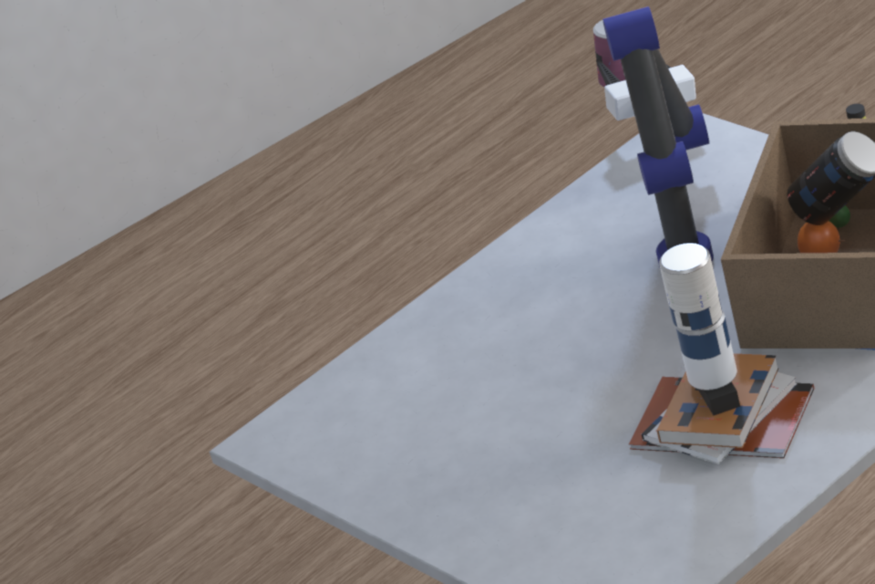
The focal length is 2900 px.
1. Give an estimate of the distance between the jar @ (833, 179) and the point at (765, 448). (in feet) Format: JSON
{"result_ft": 1.6}
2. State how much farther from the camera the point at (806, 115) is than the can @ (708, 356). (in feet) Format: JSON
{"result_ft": 7.9}
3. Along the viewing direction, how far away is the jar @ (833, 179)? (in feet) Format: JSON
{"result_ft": 14.8}
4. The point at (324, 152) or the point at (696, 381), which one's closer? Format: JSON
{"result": "point at (696, 381)"}
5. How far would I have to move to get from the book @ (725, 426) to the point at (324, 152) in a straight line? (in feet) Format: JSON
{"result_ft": 9.5}
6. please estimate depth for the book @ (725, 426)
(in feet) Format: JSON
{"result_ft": 14.0}
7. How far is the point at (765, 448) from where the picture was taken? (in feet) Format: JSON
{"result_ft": 14.0}
